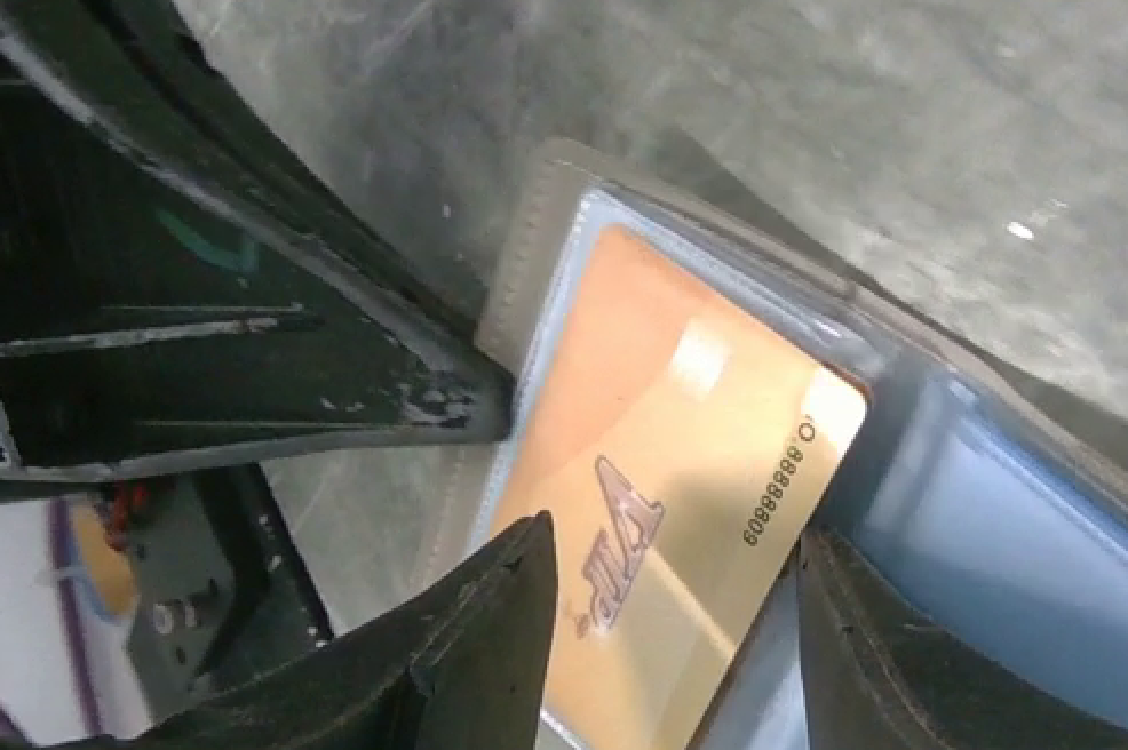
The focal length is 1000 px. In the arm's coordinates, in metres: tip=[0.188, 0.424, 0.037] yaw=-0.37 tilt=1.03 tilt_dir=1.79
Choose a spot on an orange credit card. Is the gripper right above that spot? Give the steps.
Orange credit card: at (694, 424)
Where the gripper would land: (703, 536)
Gap right in the picture ≈ -0.001 m
Gap up in the picture ≈ 0.018 m
Picture right, in the arm's axes = (cos(yaw), sin(yaw)) = (cos(-0.37), sin(-0.37)) = (0.932, -0.362)
Picture up, in the arm's axes = (-sin(yaw), cos(yaw)) = (0.362, 0.932)
Move = gap right × picture right + gap up × picture up = -0.001 × (0.932, -0.362) + 0.018 × (0.362, 0.932) = (0.006, 0.017) m
Goal = tip + move = (0.188, 0.424) + (0.006, 0.017) = (0.194, 0.441) m
Distance to move = √(0.006² + 0.017²) = 0.018 m
Lined up (within 0.02 m)? 0.018 < 0.02, so yes
